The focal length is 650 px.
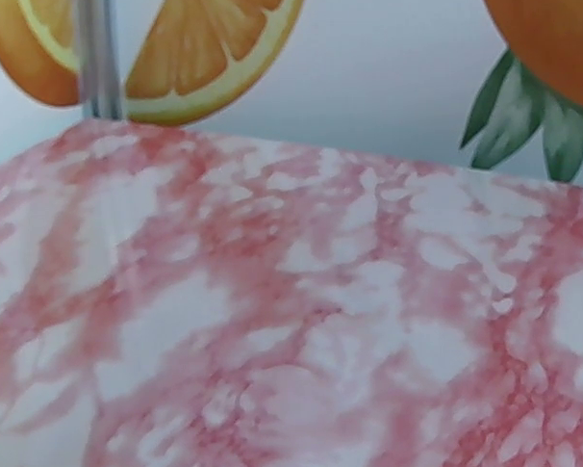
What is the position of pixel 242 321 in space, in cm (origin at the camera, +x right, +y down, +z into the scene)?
(-2.5, 4.5, 33.2)

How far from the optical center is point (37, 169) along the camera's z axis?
1.705 ft

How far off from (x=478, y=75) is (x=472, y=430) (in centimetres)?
34.6

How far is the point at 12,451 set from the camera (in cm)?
24.7

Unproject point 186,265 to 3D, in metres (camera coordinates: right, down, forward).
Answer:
(-0.063, 0.019, 0.384)

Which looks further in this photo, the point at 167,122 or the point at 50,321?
the point at 167,122

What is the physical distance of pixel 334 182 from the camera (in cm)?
48.3

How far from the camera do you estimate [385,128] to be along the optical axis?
570 mm

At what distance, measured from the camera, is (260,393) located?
0.28 metres

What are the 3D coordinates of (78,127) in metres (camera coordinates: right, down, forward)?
(-0.215, -0.102, 0.616)

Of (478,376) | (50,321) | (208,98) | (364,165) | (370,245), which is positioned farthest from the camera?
(208,98)

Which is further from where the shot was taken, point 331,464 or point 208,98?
point 208,98

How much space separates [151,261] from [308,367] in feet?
0.45

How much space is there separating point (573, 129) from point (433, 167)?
12.5cm

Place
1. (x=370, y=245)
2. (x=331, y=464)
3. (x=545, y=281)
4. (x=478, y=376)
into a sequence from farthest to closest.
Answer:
(x=370, y=245) → (x=545, y=281) → (x=478, y=376) → (x=331, y=464)

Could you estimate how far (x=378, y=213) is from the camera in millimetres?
437

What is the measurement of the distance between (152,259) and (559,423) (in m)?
0.25

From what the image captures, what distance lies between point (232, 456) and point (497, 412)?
11.5cm

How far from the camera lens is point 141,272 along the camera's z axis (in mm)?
377

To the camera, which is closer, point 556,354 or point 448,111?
point 556,354

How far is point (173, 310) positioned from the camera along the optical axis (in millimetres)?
341

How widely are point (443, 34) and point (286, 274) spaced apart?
0.876 feet

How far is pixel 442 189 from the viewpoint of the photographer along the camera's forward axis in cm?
47.2
